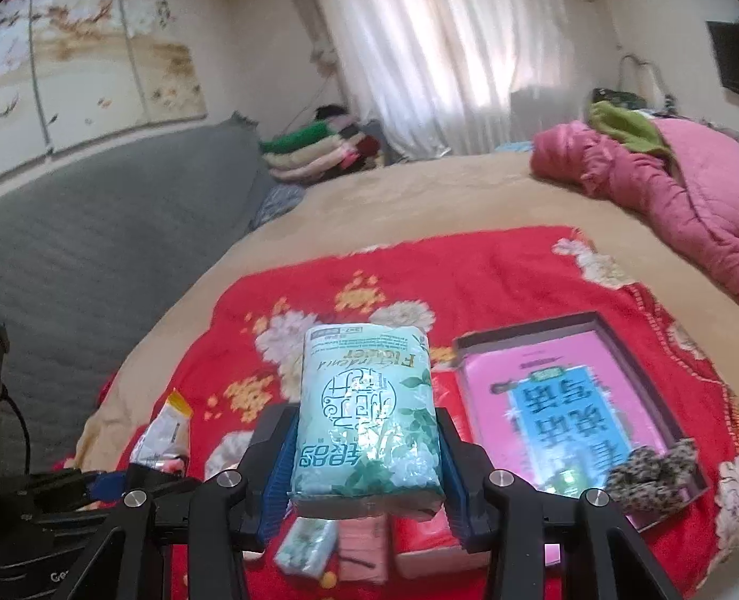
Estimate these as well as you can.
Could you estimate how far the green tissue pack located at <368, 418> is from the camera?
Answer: 9.7 cm.
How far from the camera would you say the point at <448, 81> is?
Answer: 225.2 cm.
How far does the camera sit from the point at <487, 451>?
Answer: 30.3 cm.
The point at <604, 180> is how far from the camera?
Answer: 78.1 cm.
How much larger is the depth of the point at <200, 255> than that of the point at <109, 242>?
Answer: 38.1 cm.
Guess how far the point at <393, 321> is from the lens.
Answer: 54.5 cm.
